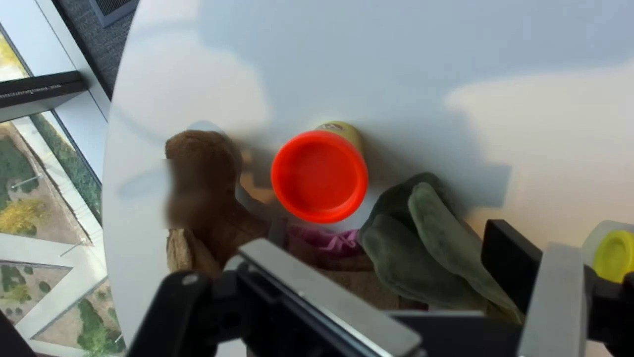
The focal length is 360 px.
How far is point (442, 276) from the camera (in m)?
0.182
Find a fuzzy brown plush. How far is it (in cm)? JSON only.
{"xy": [208, 183], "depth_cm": 22.3}
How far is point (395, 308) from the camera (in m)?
0.208
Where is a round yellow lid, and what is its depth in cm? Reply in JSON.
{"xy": [613, 255], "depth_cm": 20.7}
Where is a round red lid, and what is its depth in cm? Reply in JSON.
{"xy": [321, 174], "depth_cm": 19.5}
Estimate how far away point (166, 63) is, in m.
0.245
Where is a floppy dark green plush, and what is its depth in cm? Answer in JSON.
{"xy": [421, 237], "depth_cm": 17.7}
